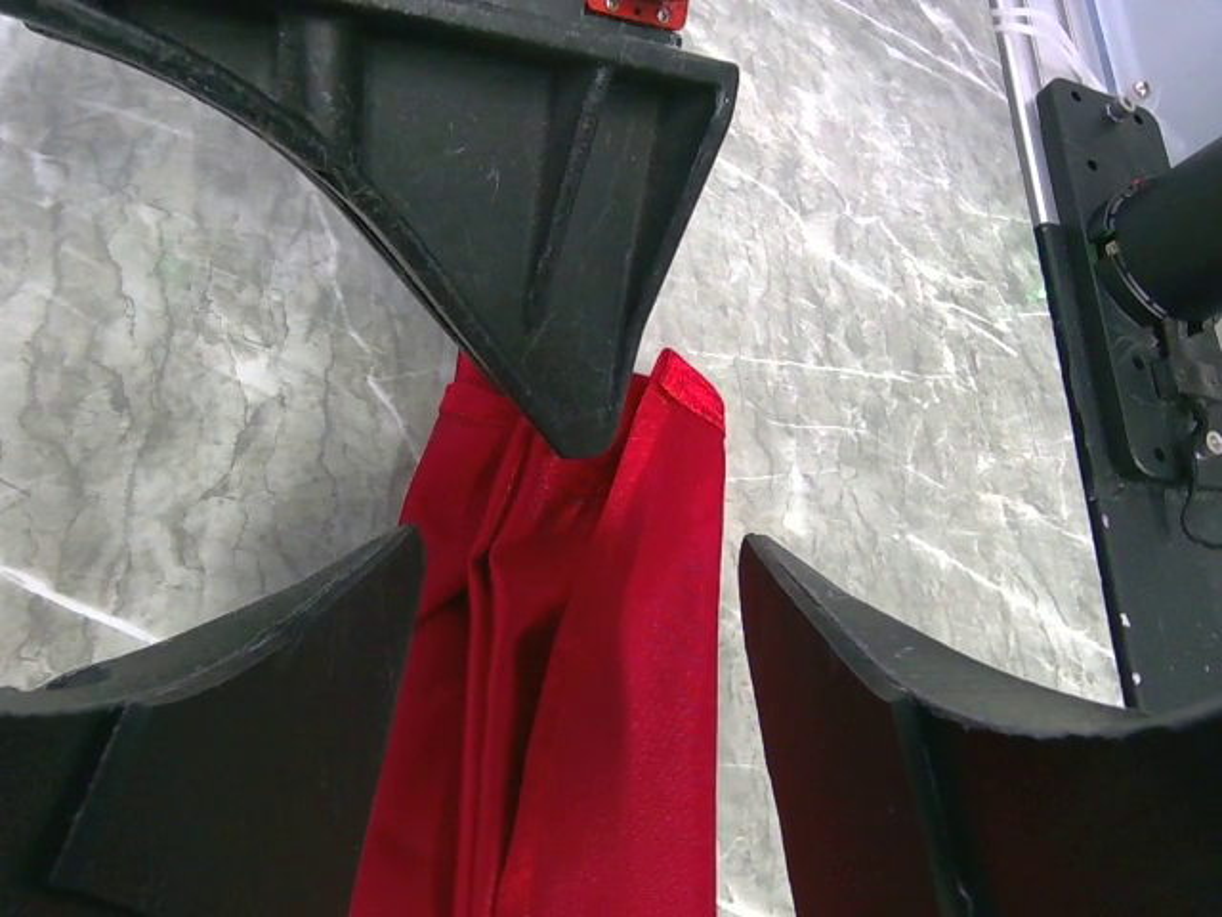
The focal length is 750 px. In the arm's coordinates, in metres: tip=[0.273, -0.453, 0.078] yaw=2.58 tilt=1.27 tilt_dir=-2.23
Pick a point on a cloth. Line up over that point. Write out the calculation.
Cloth: pixel (548, 784)
Going straight down, the gripper lands at: (533, 595)
Gap right in the image: about 0.007 m
Gap up in the image: about -0.045 m
Image right, in the arm's axes = (cos(yaw), sin(yaw)) = (cos(2.58), sin(2.58)) = (-0.846, 0.533)
Image up, in the arm's axes = (-sin(yaw), cos(yaw)) = (-0.533, -0.846)
Move = gap right * image right + gap up * image up = 0.007 * (-0.846, 0.533) + (-0.045) * (-0.533, -0.846) = (0.018, 0.042) m
Goal = tip + move = (0.273, -0.453) + (0.018, 0.042) = (0.291, -0.411) m
Distance to move = sqrt(0.018^2 + 0.042^2) = 0.046 m
Lined up already (within 0.02 m)? 0.046 >= 0.02, so no
